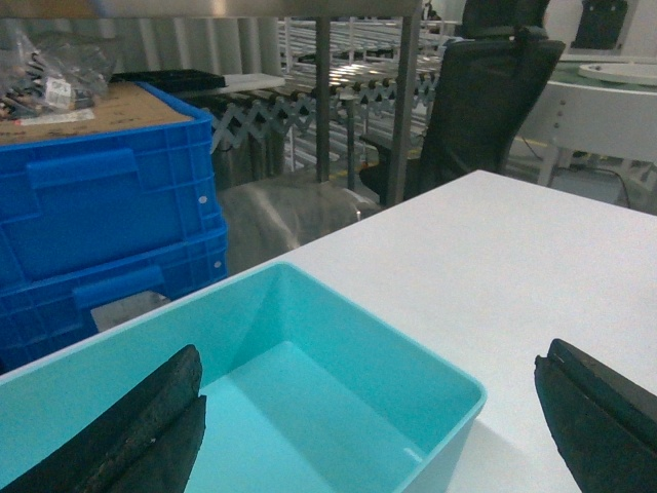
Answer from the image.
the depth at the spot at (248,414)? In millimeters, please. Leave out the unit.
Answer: 376
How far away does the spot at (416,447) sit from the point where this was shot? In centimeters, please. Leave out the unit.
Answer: 34.1
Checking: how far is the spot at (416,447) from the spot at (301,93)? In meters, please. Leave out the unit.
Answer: 1.659
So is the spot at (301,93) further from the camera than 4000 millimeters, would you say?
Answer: no
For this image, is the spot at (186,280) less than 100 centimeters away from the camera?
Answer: yes
